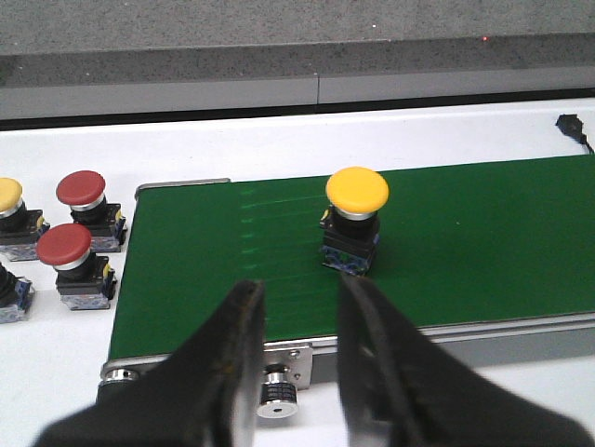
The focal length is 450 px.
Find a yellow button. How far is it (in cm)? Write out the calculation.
Position in the image: (356, 190)
Edge pixels: (326, 190), (388, 190)
Apparent size = 388 − 326 = 62 px
True size ≈ 3.8 cm
Distance from the camera = focal length × true size ÷ apparent size = 450 × 3.8 ÷ 62 = 27.6 cm
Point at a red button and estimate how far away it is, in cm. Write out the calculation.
Position in the image: (79, 188)
Edge pixels: (57, 188), (103, 188)
Apparent size = 103 − 57 = 46 px
True size ≈ 3.6 cm
Distance from the camera = focal length × true size ÷ apparent size = 450 × 3.6 ÷ 46 = 35.2 cm
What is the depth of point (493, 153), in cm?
51.3
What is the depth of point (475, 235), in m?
0.347
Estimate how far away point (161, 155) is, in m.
0.514
